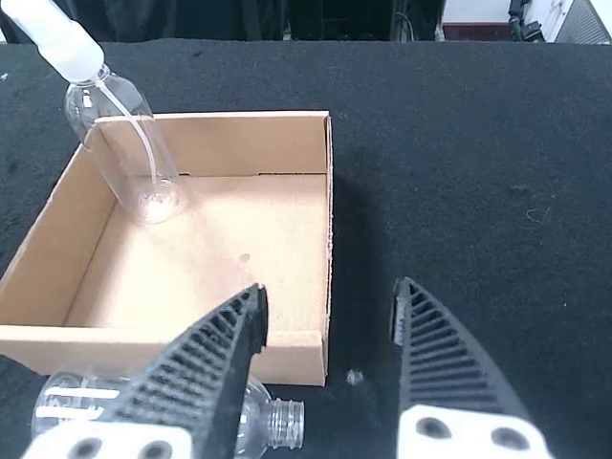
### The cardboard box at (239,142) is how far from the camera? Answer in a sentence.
The camera is separated from the cardboard box at (239,142) by 26.3 centimeters.

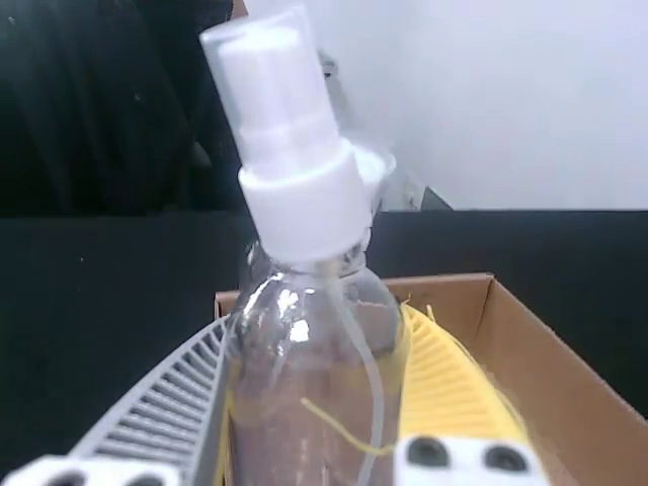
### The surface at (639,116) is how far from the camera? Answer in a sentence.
The camera is separated from the surface at (639,116) by 77.3 centimeters.

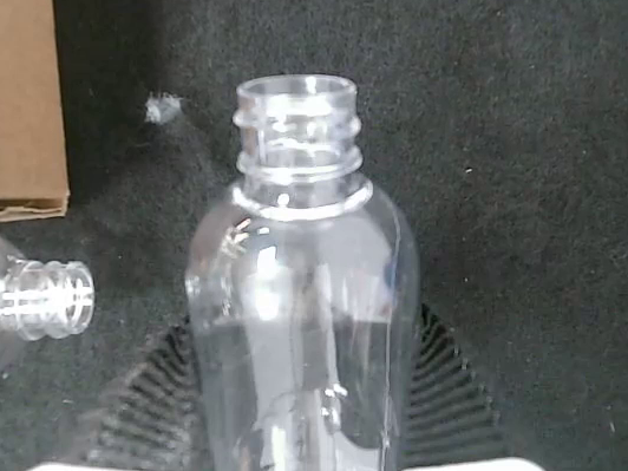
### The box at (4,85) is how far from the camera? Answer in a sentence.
The camera is separated from the box at (4,85) by 12.1 centimeters.

